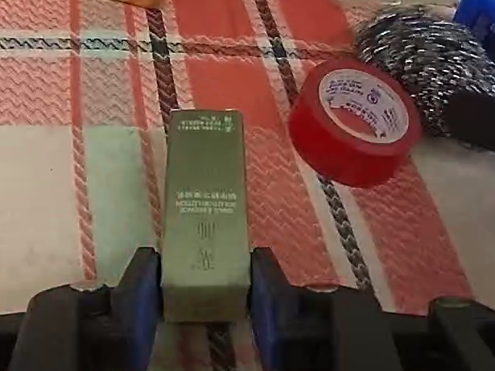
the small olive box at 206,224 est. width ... 0.8 inches
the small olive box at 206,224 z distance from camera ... 5.8 inches
